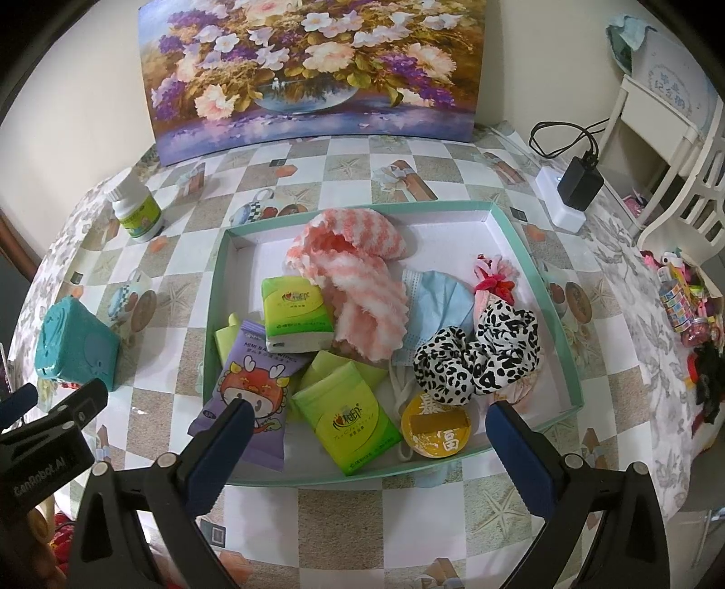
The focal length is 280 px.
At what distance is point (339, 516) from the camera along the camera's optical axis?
16.3cm

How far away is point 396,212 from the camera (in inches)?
10.55

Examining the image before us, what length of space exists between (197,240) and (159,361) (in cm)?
15.2

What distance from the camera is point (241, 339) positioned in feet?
0.627

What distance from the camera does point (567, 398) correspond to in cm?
18.9

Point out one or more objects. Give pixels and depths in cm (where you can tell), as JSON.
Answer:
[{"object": "purple wipes pack", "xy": [253, 380], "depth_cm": 16.7}, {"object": "teal-rimmed tray", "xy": [541, 299], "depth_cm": 22.3}, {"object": "teal plastic box", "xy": [74, 346]}, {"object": "pink-and-white fluffy cloth", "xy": [358, 281], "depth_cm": 19.4}, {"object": "flower painting", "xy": [312, 68]}, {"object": "blue face mask", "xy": [437, 299], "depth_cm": 21.6}]

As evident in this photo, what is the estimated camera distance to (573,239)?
0.966ft

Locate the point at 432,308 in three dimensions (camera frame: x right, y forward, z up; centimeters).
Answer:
(5.1, 21.3, 0.8)

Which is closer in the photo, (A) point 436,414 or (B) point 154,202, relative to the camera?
(A) point 436,414

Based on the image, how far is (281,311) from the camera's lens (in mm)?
189

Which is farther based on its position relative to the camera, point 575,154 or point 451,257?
point 575,154

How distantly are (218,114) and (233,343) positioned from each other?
1.386 feet

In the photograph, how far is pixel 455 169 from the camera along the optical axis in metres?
0.338

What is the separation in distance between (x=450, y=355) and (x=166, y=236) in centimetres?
36.7

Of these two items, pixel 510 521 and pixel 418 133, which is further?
pixel 418 133

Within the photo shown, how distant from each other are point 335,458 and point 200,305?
0.644 feet

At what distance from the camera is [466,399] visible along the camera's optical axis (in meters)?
0.167

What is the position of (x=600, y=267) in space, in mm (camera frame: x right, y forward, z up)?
(313, 273, 70)
